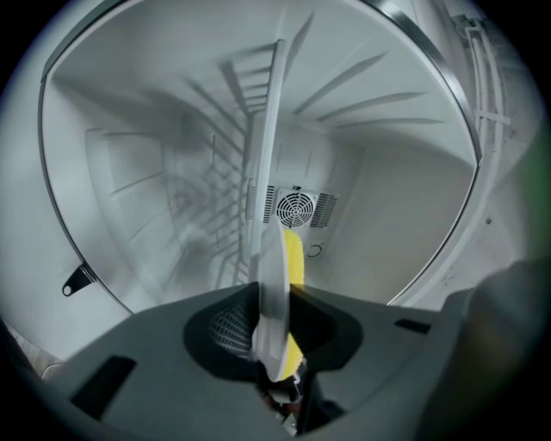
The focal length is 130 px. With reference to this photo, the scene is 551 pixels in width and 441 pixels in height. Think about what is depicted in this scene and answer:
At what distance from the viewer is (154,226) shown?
168 mm

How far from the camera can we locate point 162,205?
0.606 ft

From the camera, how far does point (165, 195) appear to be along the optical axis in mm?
190

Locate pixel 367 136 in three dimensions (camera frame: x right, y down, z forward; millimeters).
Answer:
(154, -142, 169)

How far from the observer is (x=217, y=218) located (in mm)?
273

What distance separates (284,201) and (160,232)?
0.24 metres

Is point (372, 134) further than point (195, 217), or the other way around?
point (195, 217)

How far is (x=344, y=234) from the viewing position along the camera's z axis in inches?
11.64

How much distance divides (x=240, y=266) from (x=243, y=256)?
0.093 ft

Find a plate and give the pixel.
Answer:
(269, 259)

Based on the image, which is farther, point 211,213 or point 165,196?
point 211,213

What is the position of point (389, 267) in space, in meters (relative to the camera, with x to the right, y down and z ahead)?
(0.196, 0.080, 0.174)

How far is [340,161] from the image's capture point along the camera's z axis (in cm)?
23.7

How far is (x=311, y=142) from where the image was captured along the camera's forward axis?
0.21 m

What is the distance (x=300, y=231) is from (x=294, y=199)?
89 millimetres

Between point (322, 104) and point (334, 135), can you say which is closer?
point (322, 104)

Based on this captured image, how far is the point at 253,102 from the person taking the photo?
138 millimetres

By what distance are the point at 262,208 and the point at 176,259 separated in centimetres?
27.4
